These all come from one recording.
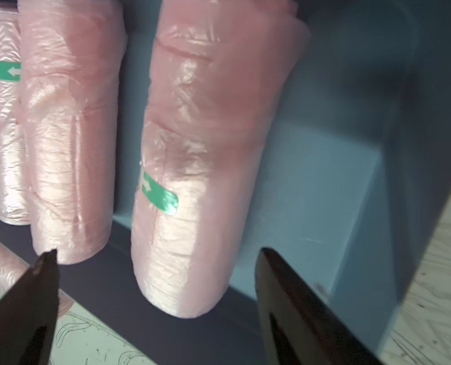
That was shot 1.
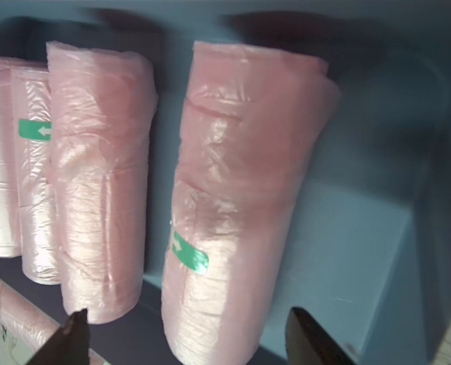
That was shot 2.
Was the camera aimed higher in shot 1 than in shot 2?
no
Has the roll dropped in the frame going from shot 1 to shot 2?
yes
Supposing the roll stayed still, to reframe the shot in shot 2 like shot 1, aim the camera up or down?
down
